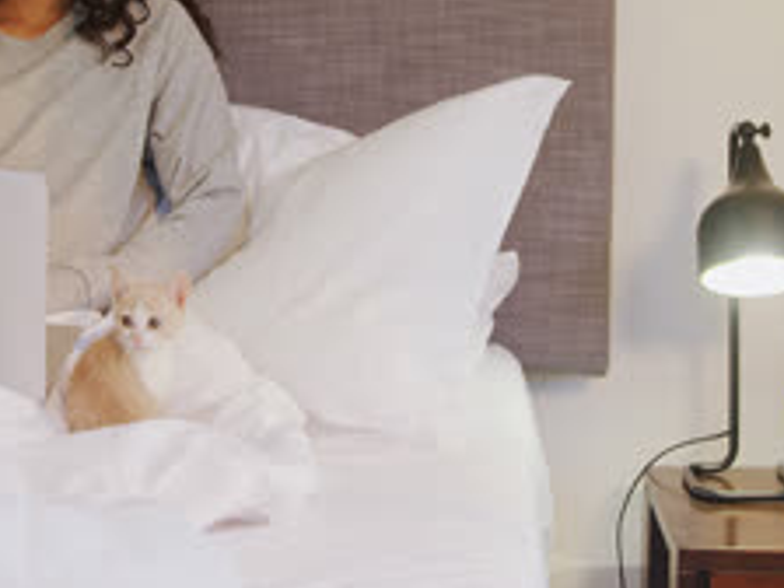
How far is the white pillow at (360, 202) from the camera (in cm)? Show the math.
Endpoints: (200, 290), (540, 148)
Actual size ≈ 47.0 cm
Apparent size = √((540 − 200)² + (290 − 148)²) = 368 px
Focal length ≈ 1670 px
Distance from the camera = focal length × actual size ÷ apparent size = 1670 × 47.0 ÷ 368 = 213.3 cm
